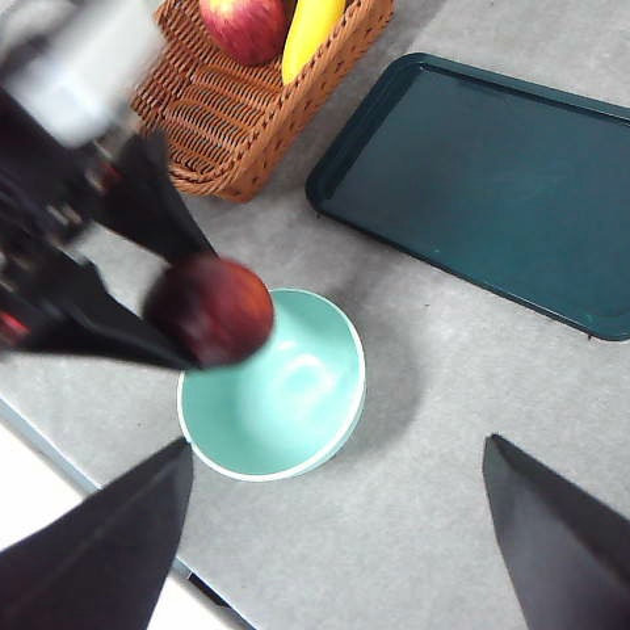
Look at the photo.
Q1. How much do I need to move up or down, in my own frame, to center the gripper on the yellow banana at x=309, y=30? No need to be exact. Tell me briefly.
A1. Roughly 11 cm up.

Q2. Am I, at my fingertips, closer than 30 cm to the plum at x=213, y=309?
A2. Yes.

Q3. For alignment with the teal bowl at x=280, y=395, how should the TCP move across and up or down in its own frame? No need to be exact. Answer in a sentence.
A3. The in-plane displacement from the gripper axis to the teal bowl at x=280, y=395 amounts to 4 cm to the left and 13 cm down.

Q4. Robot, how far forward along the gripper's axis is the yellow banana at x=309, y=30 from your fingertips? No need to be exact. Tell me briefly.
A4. Roughly 42 cm.

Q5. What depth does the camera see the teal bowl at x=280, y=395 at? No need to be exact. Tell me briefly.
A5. Roughly 41 cm from the viewpoint.

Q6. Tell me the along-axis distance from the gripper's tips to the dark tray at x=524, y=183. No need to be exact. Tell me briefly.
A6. 32 cm forward.

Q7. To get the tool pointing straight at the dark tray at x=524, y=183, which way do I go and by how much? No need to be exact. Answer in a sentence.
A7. The move is 13 cm to the right and 1 cm up.

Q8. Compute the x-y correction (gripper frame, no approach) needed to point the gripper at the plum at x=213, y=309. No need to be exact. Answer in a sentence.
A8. Aligning the claw with the plum at x=213, y=309 in the tool frame takes 6 cm to the left and 2 cm down.

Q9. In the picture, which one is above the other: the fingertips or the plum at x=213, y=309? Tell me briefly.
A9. The plum at x=213, y=309 appears above the fingertips in the picture.

